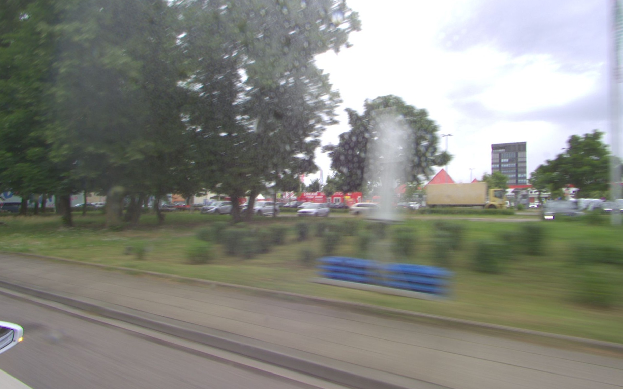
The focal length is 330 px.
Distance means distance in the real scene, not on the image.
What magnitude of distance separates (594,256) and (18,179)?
2197cm

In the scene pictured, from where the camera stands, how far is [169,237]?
13.7 metres

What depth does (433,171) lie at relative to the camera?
22.9 metres

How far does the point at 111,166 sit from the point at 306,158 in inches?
555

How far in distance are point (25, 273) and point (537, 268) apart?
10839 mm

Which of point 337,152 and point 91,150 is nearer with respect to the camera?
point 91,150

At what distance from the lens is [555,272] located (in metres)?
6.62

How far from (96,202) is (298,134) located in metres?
58.1

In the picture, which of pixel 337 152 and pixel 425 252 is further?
pixel 337 152

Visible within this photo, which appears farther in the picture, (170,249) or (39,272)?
(170,249)

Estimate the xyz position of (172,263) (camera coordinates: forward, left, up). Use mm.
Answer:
(7740, 3243, -1557)

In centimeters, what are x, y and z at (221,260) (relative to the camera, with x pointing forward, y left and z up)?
(912, 248, -175)

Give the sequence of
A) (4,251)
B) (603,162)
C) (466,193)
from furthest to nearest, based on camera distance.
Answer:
1. (466,193)
2. (603,162)
3. (4,251)

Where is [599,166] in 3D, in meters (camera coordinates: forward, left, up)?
(29.83, -26.27, 2.41)

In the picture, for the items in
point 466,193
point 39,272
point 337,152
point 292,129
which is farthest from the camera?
point 466,193

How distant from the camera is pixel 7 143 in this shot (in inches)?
697

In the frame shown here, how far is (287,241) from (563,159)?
32489mm

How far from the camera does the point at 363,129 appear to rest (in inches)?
833

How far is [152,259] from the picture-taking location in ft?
27.3

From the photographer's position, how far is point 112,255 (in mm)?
8629

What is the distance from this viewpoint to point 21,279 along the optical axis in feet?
21.4

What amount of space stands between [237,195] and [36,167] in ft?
33.9

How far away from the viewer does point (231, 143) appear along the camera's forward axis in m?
20.6
